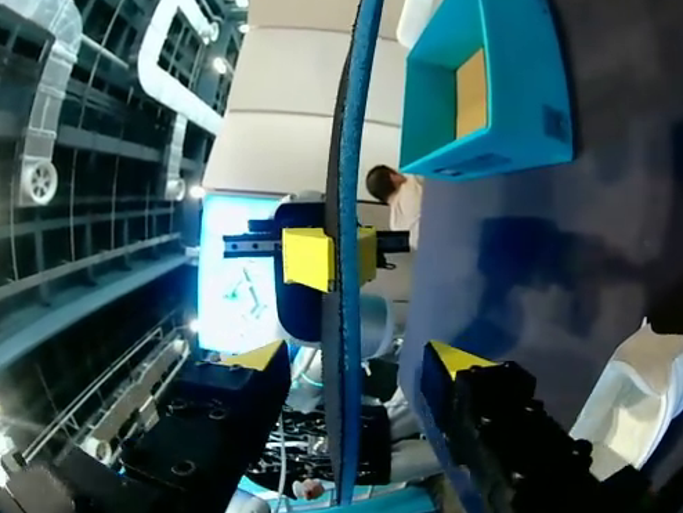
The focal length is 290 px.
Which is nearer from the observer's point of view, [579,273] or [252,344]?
[579,273]

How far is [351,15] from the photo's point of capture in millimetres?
1655

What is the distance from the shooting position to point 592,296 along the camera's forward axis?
0.24m

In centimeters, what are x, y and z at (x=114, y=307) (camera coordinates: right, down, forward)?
(-405.9, 98.7, 397.4)

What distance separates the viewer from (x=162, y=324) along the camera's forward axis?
5.54m

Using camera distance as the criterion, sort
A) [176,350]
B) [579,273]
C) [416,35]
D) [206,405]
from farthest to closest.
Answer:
1. [176,350]
2. [416,35]
3. [579,273]
4. [206,405]

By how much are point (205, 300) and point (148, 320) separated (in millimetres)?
4741

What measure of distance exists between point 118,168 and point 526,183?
218.46 inches

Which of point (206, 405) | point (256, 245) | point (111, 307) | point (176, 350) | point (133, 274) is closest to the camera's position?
point (206, 405)

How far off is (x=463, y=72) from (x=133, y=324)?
20.565 feet

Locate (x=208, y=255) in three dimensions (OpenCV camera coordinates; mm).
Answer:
(-851, 2, 1724)

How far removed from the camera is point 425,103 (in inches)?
23.00

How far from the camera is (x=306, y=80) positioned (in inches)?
74.72

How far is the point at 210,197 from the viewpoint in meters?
1.70

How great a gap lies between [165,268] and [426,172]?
238.66 inches

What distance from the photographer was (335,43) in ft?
6.09

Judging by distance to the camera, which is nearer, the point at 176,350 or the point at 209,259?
the point at 209,259

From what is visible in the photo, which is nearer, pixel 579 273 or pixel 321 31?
pixel 579 273

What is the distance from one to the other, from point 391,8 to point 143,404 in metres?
7.57

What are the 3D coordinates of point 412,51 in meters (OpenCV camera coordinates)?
(0.157, -0.462, 0.527)

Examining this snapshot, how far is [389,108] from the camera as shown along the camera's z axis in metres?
1.98

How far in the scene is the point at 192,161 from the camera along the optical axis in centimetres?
562.4

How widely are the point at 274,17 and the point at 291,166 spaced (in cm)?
131.4
